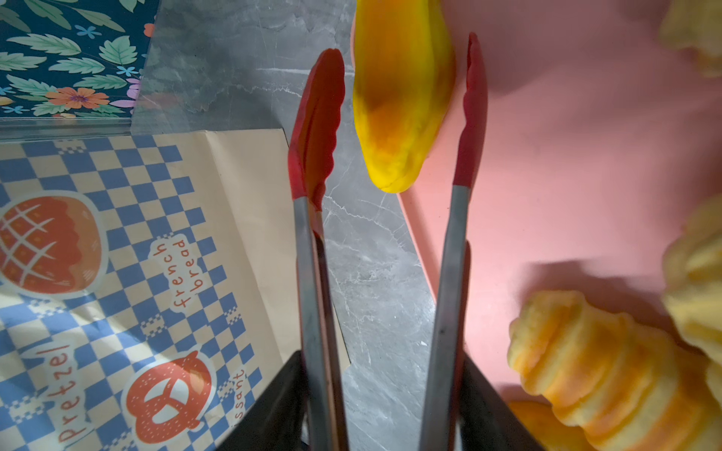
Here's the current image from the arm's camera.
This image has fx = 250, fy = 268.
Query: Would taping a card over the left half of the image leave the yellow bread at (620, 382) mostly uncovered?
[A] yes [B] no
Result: A
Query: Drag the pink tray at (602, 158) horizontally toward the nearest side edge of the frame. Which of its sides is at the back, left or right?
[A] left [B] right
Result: A
